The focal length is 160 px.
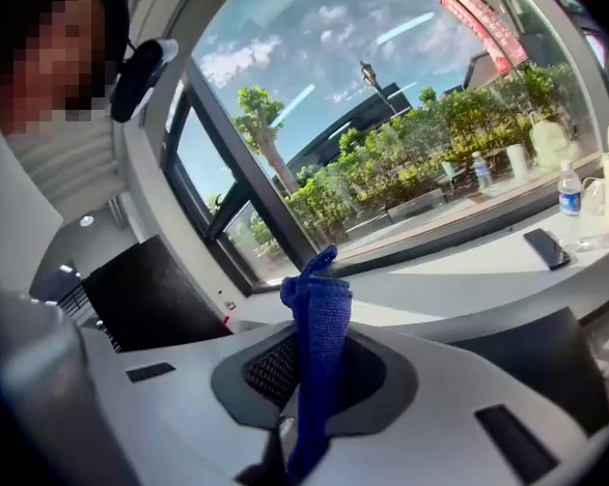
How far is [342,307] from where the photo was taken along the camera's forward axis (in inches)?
3.25

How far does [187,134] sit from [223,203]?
2.309 ft

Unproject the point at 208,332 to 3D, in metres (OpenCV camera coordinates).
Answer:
(-0.429, 0.388, 0.584)

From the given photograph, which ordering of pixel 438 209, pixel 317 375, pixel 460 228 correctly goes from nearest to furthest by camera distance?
1. pixel 317 375
2. pixel 460 228
3. pixel 438 209

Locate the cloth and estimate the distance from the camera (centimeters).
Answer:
[319, 338], 8.4 centimeters

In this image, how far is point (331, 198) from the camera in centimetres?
71.3

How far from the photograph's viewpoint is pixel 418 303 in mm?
368

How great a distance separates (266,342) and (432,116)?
0.73 metres

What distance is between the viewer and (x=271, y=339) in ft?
0.25

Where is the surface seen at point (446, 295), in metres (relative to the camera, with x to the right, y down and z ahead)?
(0.384, 0.147, 0.319)

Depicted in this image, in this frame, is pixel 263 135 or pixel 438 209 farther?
pixel 263 135

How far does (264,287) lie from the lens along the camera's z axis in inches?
49.12

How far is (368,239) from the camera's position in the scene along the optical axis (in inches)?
28.09

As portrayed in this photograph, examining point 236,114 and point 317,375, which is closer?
point 317,375

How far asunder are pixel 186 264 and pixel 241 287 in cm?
53.1

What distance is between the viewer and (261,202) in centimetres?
73.1

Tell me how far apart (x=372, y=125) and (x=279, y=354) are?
2.259 feet

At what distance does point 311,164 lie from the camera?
672mm
